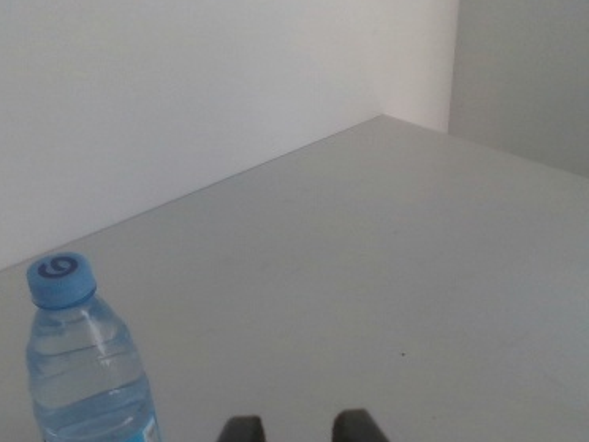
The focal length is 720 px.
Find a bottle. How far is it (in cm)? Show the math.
Pixel: (92, 406)
Edges: (32, 396), (143, 372)
Apparent size = sqrt((143 - 32)^2 + (396 - 372)^2) = 114 px
Real size ≈ 6.2 cm
Depth = focal length * real size / apparent size = 720 * 6.2 / 114 = 39.2 cm
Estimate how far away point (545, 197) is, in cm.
74.8
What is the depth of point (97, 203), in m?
0.718
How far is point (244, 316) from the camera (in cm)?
60.4
